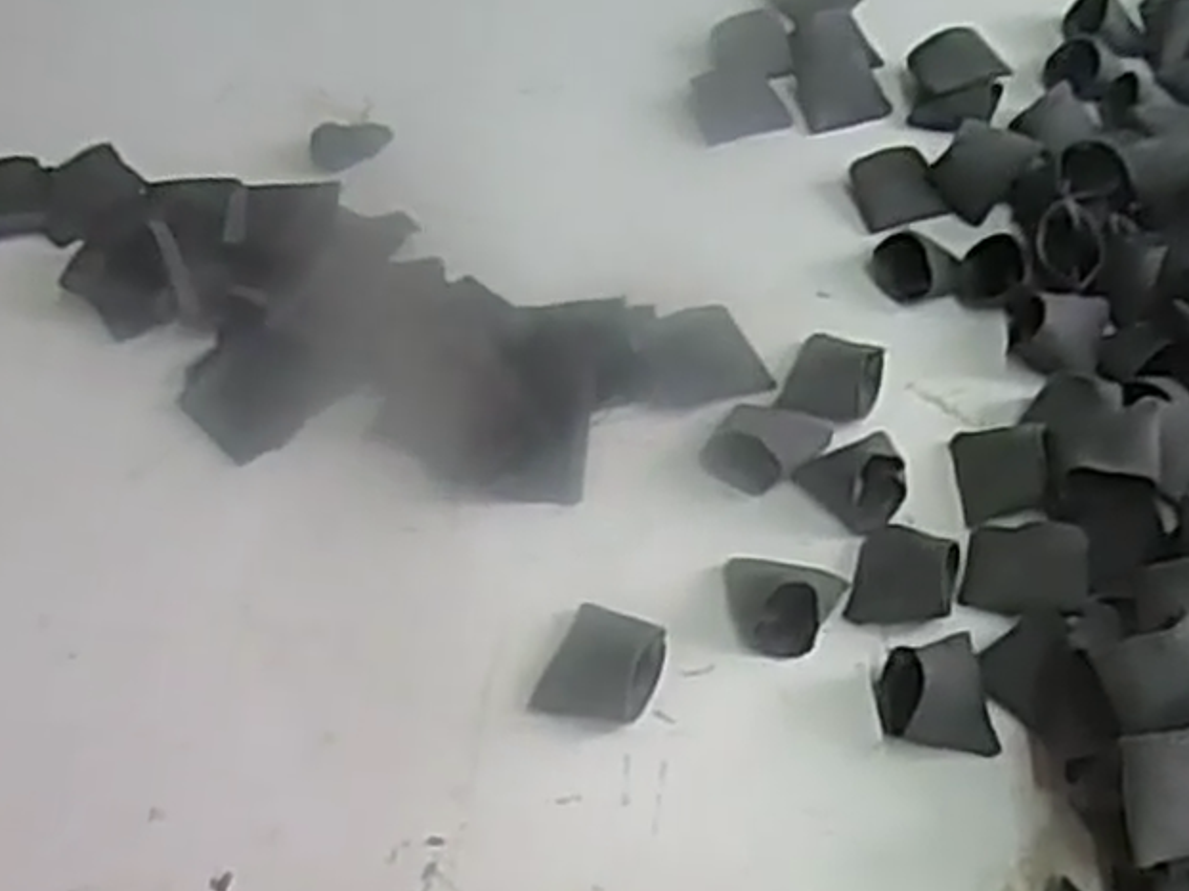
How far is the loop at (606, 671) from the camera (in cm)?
47.3
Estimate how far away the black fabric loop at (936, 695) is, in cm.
46.5
